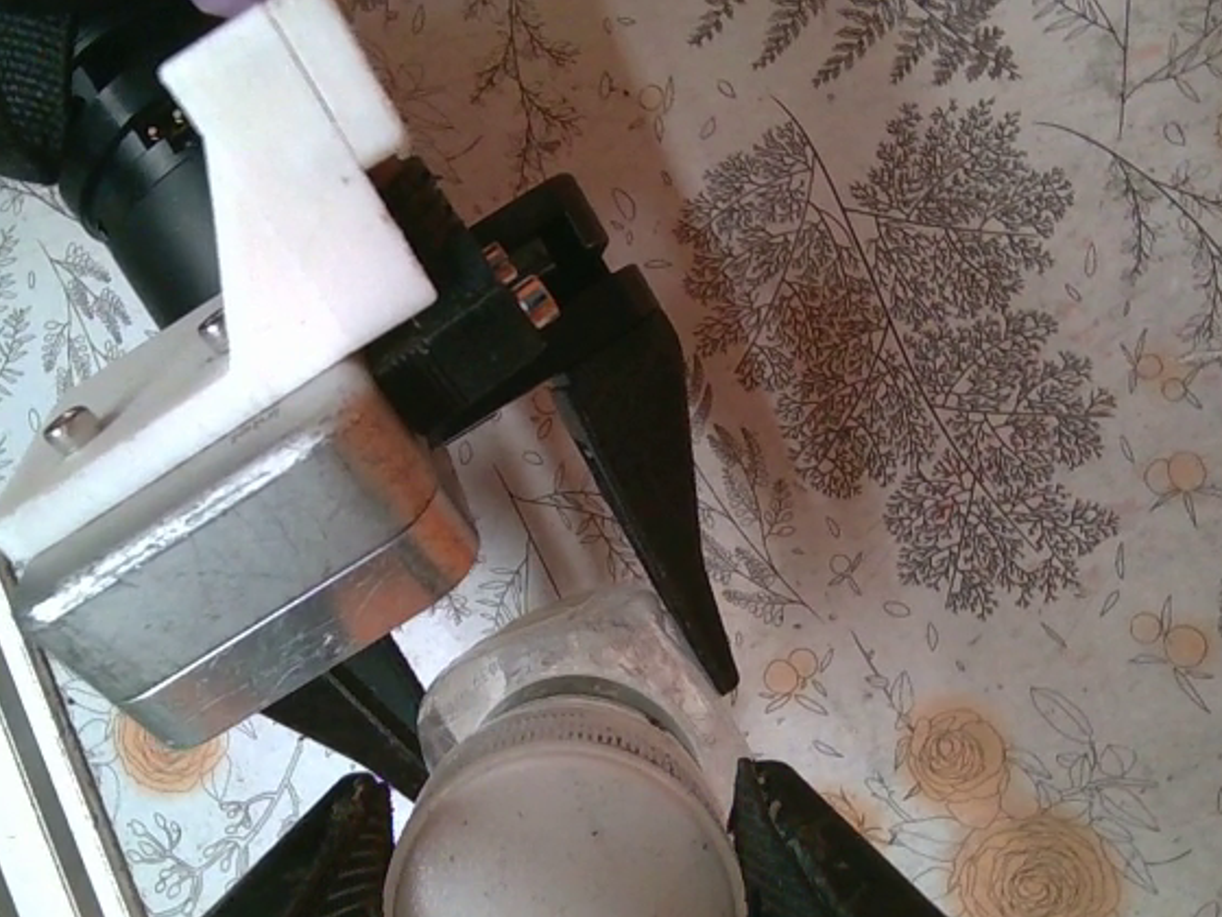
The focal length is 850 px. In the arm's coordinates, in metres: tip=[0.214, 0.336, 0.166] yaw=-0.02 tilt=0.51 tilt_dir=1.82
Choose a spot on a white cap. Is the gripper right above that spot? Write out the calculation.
White cap: pixel (561, 848)
Spot straight below the gripper: (560, 810)
Error right in the picture ≈ 0.001 m
Error up in the picture ≈ -0.002 m
Picture right, in the arm's axes = (cos(yaw), sin(yaw)) = (cos(-0.02), sin(-0.02)) = (1.000, -0.020)
Picture up, in the arm's axes = (-sin(yaw), cos(yaw)) = (0.020, 1.000)
Move = error right × picture right + error up × picture up = 0.001 × (1.000, -0.020) + (-0.002) × (0.020, 1.000) = (0.001, -0.002) m
Target = tip + move = (0.214, 0.336) + (0.001, -0.002) = (0.215, 0.334) m
Length of the move = √(0.001² + (-0.002)²) = 0.002 m
Lined up (within 0.02 m)? 0.002 < 0.02, so yes
